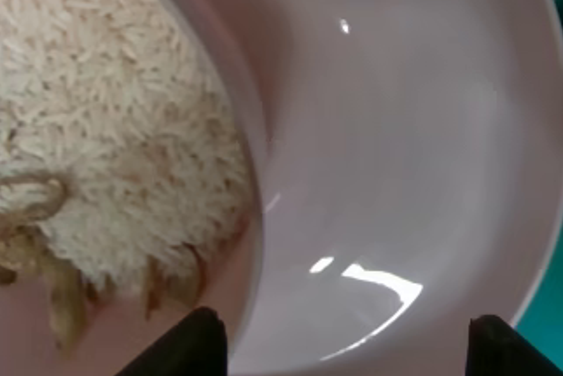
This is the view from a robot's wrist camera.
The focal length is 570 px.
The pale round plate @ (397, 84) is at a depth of 5.4 in.
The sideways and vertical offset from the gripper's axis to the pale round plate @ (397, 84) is 0.5 in to the right and 0.9 in up.
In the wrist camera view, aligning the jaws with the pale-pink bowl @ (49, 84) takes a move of 2.7 in to the left and 1.0 in up.
